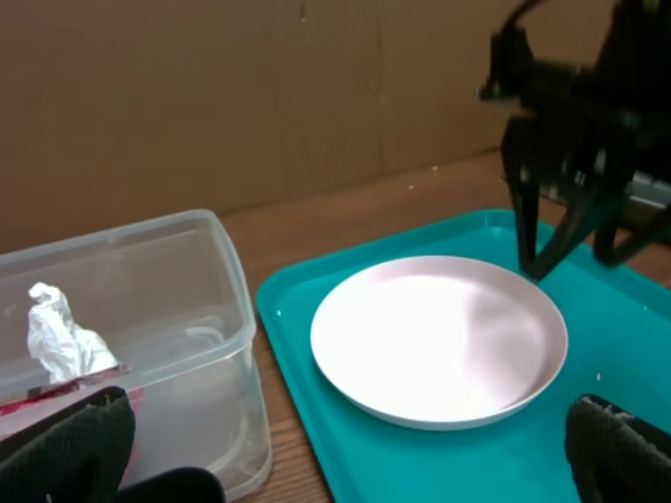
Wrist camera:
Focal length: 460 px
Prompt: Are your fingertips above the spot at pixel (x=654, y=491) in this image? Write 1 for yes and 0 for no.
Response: 1

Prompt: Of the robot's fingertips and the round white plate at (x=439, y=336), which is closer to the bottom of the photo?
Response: the robot's fingertips

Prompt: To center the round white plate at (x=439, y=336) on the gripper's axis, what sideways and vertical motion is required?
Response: 6.8 cm right, 14.0 cm down

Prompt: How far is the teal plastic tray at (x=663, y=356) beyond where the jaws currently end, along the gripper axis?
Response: 18.2 cm

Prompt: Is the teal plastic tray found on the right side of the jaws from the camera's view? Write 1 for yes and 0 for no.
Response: 1

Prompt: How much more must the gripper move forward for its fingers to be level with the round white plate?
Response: 21.7 cm

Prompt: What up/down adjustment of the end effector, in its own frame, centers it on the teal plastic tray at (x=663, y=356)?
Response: 13.3 cm down

